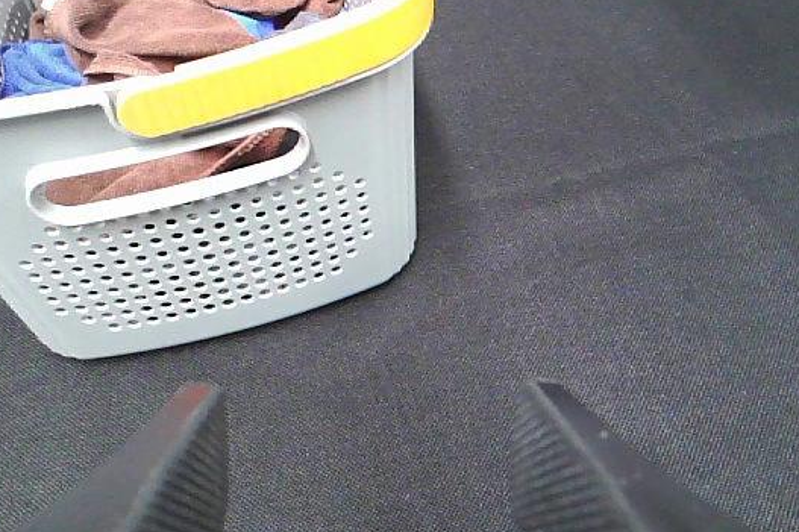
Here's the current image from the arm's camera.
What's the along-axis gap between the gripper tips and the black table cover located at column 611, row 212? A rough figure will do. Use a full sentence.
Measured along the approach axis, the fingertips are short of the black table cover by 34 cm.
How long is a straight line from the fingertips to the grey perforated basket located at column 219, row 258? A rough figure will do. Use a full sentence.
The distance separating the grey perforated basket from the fingertips is 27 cm.
how far is the towel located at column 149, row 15 in front of gripper along the direction its pointing
A rough figure will do. Use a full sentence.
The approach depth from the fingertips to the towel is about 39 cm.
What would it take, sideways and vertically, for the arm to point at the towel? A rough figure will do. Use a full sentence.
Centering the claw on the towel means moving it 13 cm left and 4 cm up.
How far must the arm move sideways so the gripper is aligned with the black table cover? A rough figure will do. Use a full sentence.
The lateral move that lines the hand up with the black table cover is 16 cm right.
